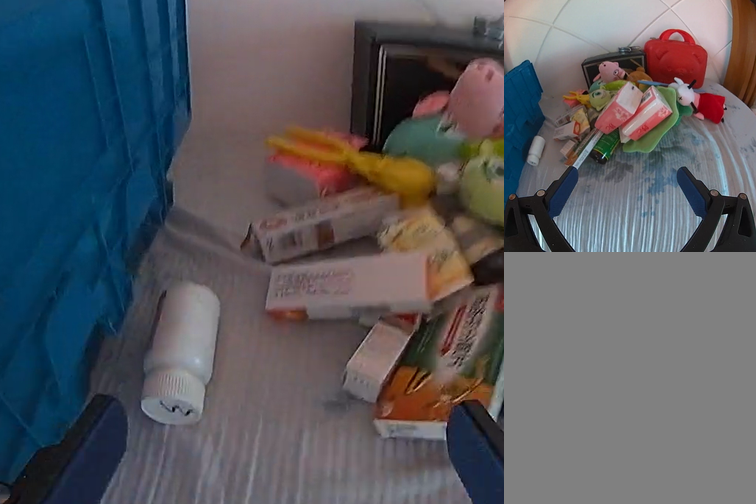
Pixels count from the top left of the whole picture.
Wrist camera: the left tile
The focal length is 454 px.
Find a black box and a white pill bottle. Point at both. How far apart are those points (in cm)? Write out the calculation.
Black box: at (380, 74), depth ≈ 47.5 cm
White pill bottle: at (180, 354), depth ≈ 30.2 cm
Offset across the image ≈ 33.9 cm
Depth offset = 47.5 − 30.2 = 17.3 cm
Straight-line distance = √(offset across the image² + depth offset²) = √(33.9² + 17.3²) = 38.1 cm
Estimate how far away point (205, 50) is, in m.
0.570
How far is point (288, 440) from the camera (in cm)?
29.9
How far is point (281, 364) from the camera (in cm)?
34.8
